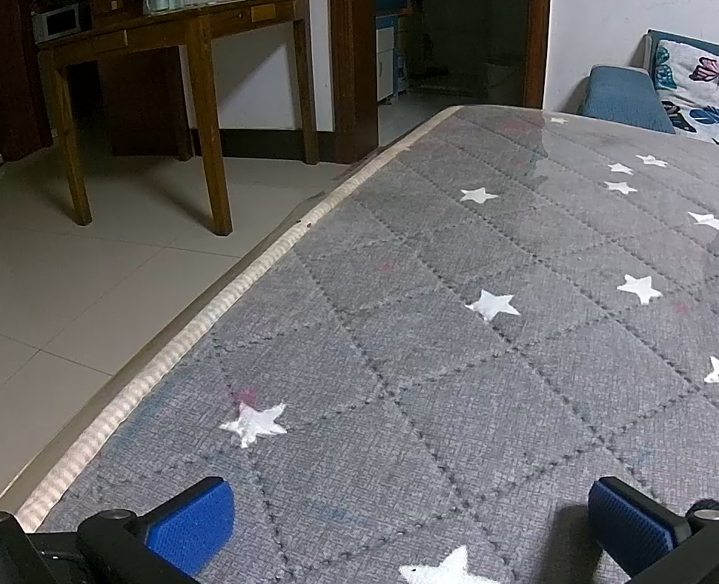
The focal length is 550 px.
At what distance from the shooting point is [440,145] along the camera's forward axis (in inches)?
17.51

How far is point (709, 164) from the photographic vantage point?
425 millimetres

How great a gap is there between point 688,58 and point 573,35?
458 millimetres

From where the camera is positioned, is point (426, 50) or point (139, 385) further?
point (426, 50)

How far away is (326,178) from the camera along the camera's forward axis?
2235 millimetres

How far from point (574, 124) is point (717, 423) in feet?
1.356

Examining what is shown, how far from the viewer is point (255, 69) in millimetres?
2323

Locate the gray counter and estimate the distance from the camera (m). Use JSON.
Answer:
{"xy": [483, 362], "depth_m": 0.208}

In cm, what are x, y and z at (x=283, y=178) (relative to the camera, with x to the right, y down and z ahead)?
(-31.9, -47.2, 226.2)

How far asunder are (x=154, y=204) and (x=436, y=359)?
7.042ft

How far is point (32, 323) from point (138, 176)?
1183 millimetres

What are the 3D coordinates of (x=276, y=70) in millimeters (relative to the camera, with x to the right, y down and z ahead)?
(-380, -980, 2286)

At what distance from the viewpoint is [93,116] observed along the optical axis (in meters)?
3.431

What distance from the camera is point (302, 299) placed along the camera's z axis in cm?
25.5

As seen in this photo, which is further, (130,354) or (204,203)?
(204,203)

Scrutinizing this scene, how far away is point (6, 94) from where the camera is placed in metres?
2.986

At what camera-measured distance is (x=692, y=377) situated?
0.191 m
